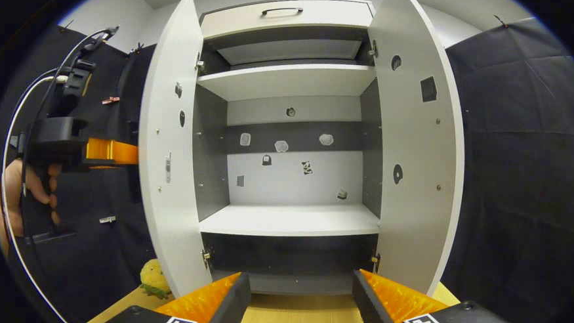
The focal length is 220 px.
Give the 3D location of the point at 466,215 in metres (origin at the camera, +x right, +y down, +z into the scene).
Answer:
(0.906, 0.284, 0.740)

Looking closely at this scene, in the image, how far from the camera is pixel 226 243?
68.7 cm

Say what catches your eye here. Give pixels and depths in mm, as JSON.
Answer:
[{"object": "shoe cabinet", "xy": [288, 136], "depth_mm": 736}, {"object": "yellow plush toy", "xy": [150, 275], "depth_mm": 528}]

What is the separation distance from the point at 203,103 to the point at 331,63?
48.5 cm

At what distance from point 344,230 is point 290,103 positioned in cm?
51.5

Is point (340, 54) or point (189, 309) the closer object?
point (189, 309)

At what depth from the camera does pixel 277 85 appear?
60.7cm

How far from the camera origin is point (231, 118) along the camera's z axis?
2.482 feet

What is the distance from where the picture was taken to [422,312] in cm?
6.2

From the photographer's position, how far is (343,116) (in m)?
0.71

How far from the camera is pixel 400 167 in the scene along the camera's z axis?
0.35m

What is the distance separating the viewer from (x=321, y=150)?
0.72 m

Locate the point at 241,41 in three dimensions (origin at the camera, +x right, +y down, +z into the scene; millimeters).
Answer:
(-143, -423, 540)

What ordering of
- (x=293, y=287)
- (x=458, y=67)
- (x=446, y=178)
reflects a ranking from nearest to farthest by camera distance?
(x=446, y=178) → (x=293, y=287) → (x=458, y=67)

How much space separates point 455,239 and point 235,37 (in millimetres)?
1389

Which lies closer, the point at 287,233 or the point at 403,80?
the point at 403,80

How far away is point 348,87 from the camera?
2.010 ft

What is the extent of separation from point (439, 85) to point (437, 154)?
4.17 inches
